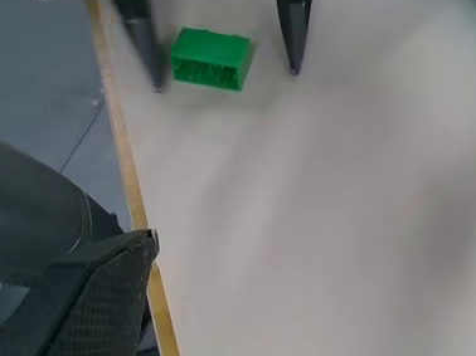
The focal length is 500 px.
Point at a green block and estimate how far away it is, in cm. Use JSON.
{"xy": [209, 59], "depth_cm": 21.3}
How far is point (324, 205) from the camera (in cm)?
19.8
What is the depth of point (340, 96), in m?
0.228
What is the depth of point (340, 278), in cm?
18.2
